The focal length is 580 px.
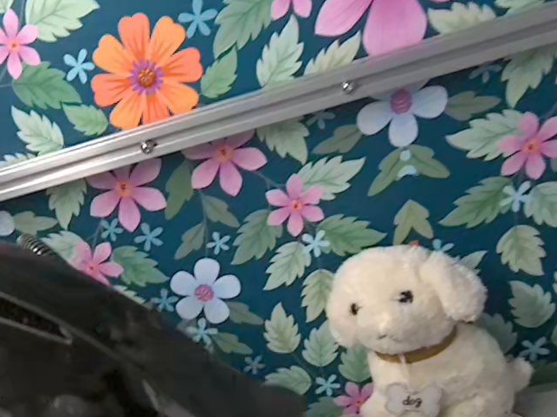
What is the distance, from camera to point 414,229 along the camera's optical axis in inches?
28.71

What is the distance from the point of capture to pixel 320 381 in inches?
31.16

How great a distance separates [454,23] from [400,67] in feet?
0.199

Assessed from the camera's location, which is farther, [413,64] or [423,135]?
[423,135]

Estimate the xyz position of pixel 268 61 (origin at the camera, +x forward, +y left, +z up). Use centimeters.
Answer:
(63.9, 1.8, 13.6)

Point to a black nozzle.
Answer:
(25, 342)

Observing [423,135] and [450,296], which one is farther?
[423,135]

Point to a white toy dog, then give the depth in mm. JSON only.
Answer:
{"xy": [422, 353], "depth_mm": 671}

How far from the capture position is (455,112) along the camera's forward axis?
27.06 inches

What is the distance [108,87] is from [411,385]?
0.440m

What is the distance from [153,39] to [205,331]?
0.340 metres

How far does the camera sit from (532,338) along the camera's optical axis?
2.615ft

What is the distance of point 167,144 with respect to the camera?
63.2 cm

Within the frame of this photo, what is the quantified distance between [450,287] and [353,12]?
0.270 m

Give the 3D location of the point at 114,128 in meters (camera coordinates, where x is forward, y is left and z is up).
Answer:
(0.639, 0.181, 0.083)

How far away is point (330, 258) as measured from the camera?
731 millimetres

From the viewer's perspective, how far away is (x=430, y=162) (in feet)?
2.309

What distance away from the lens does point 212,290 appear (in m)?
0.729
